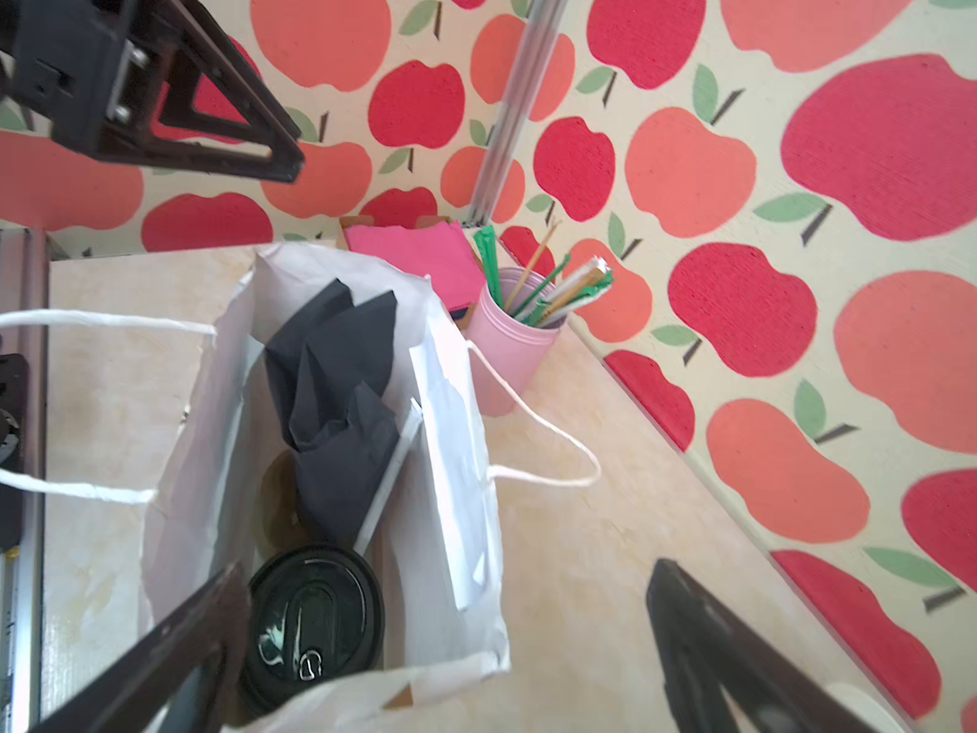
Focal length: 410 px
gripper lateral delta to the black lid at (x=317, y=619): left 0.07 m
the black lid at (x=317, y=619) camera depth: 0.24 m
wrist image vertical delta from the tool axis to the black lid at (x=317, y=619): down 0.15 m
